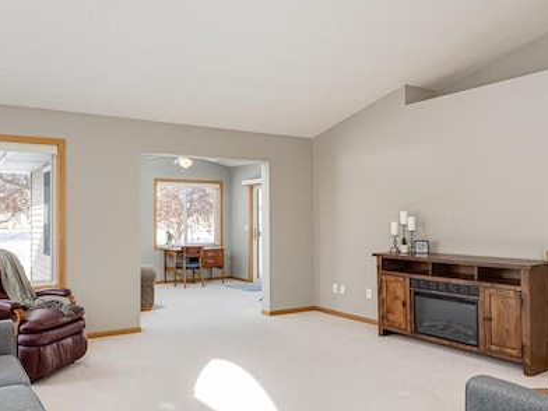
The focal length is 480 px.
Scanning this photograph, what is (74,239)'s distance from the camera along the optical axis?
15.6ft

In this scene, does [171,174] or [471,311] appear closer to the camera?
[471,311]

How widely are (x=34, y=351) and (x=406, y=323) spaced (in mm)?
3547

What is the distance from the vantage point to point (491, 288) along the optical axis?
4390mm

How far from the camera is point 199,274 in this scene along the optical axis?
31.1 ft

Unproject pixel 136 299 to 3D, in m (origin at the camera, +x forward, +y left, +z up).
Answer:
(5.19, 1.54, -1.05)

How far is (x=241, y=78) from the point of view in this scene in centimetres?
480

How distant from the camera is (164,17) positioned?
141 inches

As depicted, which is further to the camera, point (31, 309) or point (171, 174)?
point (171, 174)

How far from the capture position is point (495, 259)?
15.0ft

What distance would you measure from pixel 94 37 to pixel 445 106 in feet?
11.7

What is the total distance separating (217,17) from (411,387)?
3186mm

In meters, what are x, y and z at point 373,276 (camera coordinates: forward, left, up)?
(5.88, -1.17, -0.85)

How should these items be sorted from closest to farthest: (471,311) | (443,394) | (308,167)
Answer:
(443,394)
(471,311)
(308,167)

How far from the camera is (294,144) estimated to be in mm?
6624

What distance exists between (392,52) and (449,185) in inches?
58.8

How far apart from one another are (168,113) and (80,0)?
2.12 metres

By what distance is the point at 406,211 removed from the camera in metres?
5.52

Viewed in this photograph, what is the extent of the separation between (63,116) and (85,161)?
20.1 inches

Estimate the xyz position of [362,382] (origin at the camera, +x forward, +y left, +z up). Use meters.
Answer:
(3.80, -0.67, -1.37)

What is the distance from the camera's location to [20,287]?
13.6 ft

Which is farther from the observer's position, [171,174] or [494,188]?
[171,174]

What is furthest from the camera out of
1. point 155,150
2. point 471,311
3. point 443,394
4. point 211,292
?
point 211,292
